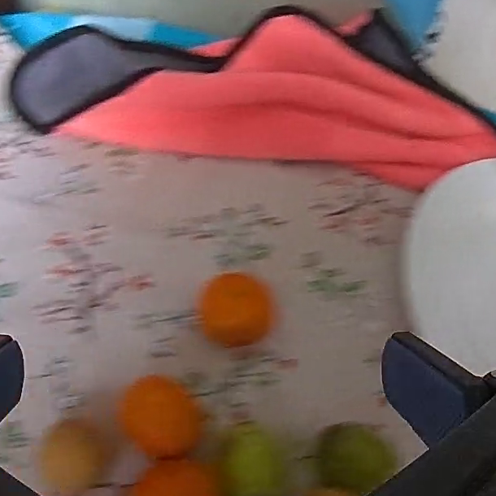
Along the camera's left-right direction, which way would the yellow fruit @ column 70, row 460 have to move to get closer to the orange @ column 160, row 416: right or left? right
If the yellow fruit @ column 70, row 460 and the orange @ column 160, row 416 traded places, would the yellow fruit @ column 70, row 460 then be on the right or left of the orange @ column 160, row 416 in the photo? right
